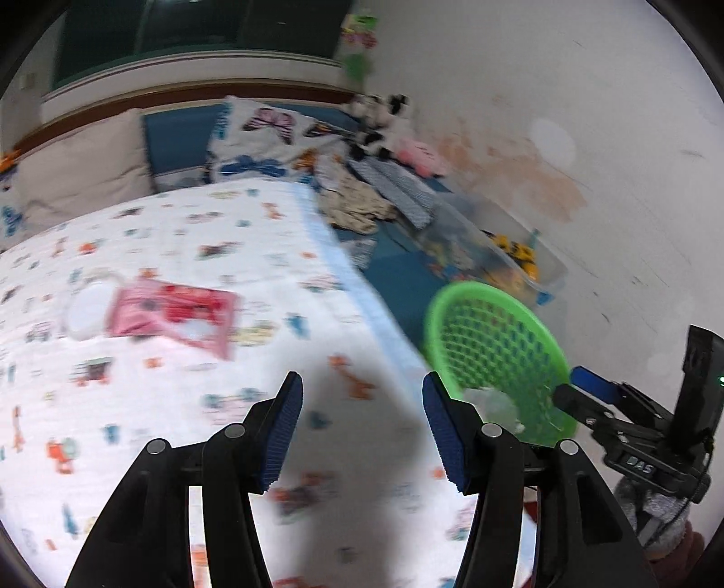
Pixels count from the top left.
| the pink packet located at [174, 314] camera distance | 19.6 cm |
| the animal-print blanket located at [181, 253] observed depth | 28.9 cm |
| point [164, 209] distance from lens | 33.7 cm |
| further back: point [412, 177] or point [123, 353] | Point [412, 177] |
